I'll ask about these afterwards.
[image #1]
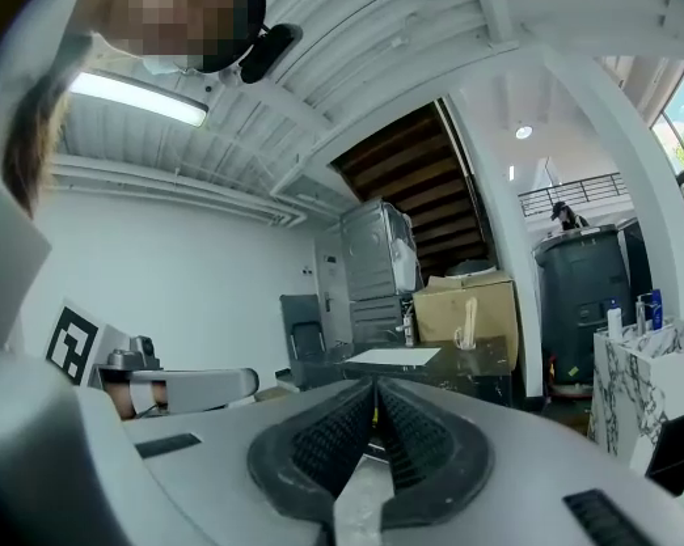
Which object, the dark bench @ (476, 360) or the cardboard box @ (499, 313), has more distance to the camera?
the cardboard box
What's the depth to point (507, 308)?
0.72 m
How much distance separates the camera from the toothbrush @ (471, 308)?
0.72 m
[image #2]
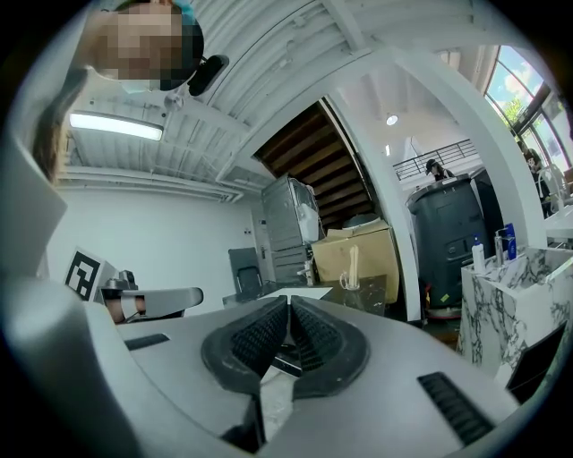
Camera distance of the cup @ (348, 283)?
0.63 m
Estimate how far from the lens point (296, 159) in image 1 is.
2.17 m
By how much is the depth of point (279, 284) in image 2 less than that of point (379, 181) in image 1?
1.06 m
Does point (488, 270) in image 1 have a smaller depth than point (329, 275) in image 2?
no
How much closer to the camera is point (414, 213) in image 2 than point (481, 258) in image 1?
1.56 m
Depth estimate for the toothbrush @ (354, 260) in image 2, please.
0.63 m
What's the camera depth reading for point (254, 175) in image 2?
2.66 m
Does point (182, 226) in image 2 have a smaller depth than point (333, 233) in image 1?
yes
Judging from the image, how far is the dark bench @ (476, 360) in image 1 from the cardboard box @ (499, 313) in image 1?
0.37 m
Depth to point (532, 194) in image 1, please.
4.19 m
